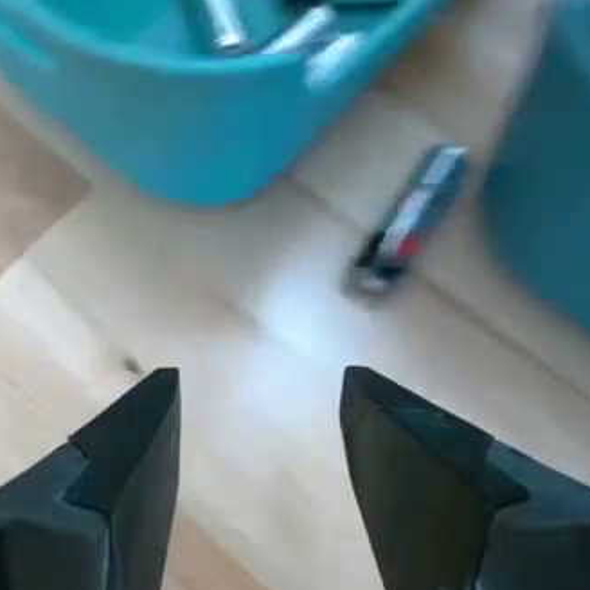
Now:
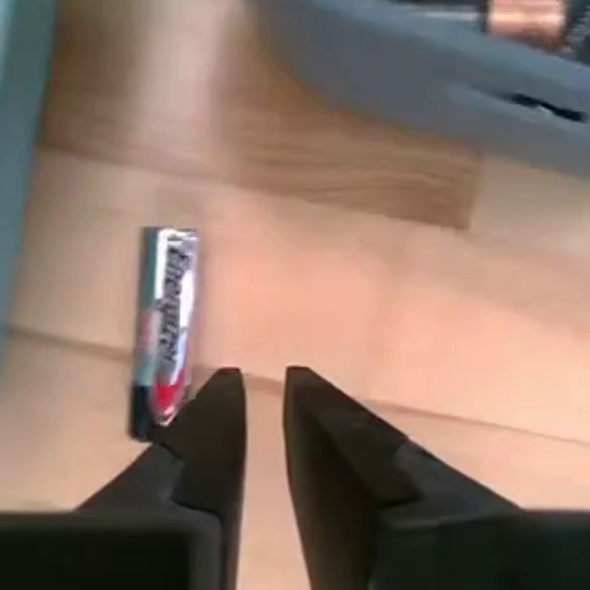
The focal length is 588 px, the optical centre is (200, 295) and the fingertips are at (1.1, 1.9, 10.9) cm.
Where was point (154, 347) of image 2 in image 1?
[410, 209]
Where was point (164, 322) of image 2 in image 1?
[424, 202]
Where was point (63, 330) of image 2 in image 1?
[328, 193]
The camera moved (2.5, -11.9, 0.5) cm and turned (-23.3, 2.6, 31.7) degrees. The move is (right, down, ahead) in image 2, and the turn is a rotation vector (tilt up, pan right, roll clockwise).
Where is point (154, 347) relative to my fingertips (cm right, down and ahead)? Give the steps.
Match in image 1: (410, 209)
Lens distortion: small
With the camera's turn undone = (410, 209) rotated by (23.3, -2.6, -31.7) degrees = (257, -169)
Parallax in y = -169 - 347 = -516 px
Pixels from centre = -169 - 295 = -464 px
Depth = (focal length * move down - pixels from centre * move ahead) / parallax = (588 * (-11.9) - (-464) * 0.5) / (-516) = (-6997.2 - (-232)) / (-516) = -6765.2 / (-516) = 13.1 cm
Right of the camera = (x - centre x) * depth / focal length = (154 - 200) * 13.1 / 588 = -1.0 cm
Down from the camera = (y - centre y) * depth / focal length = (347 - 295) * 13.1 / 588 = 1.2 cm
From the fingertips = (right, down, depth) - fingertips = (-1.0, 1.2, 13.1) - (1.1, 1.9, 10.9) = (-2.1, -0.7, 2.2) cm
Between the fingers? no
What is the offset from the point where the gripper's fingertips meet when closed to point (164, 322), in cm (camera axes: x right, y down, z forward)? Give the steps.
Match in image 1: (424, 202)
Lens distortion: small
With the camera's turn undone = (424, 202) rotated by (23.3, -2.6, -31.7) degrees = (267, -187)
Parallax in y = -187 - 322 = -509 px
Pixels from centre = -187 - 295 = -482 px
Depth = (focal length * move down - pixels from centre * move ahead) / parallax = (588 * (-11.9) - (-482) * 0.5) / (-509) = (-6997.2 - (-241)) / (-509) = -6756.2 / (-509) = 13.3 cm
Right of the camera = (x - centre x) * depth / focal length = (164 - 200) * 13.3 / 588 = -0.8 cm
Down from the camera = (y - centre y) * depth / focal length = (322 - 295) * 13.3 / 588 = 0.6 cm
From the fingertips = (right, down, depth) - fingertips = (-0.8, 0.6, 13.3) - (1.1, 1.9, 10.9) = (-1.9, -1.3, 2.4) cm
Between the fingers? no
